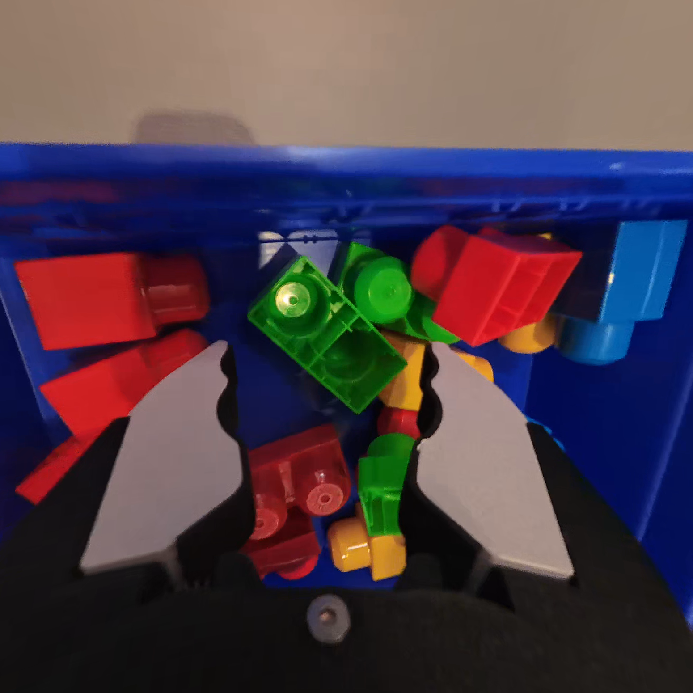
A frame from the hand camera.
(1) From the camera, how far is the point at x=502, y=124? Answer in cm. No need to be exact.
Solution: 18 cm
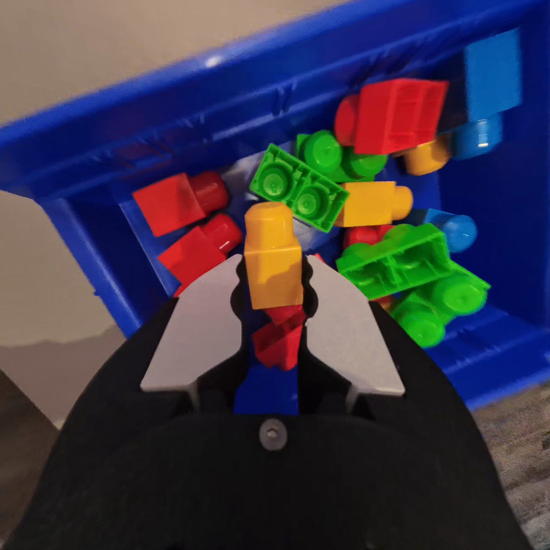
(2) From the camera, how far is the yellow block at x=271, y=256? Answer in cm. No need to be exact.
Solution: 12 cm
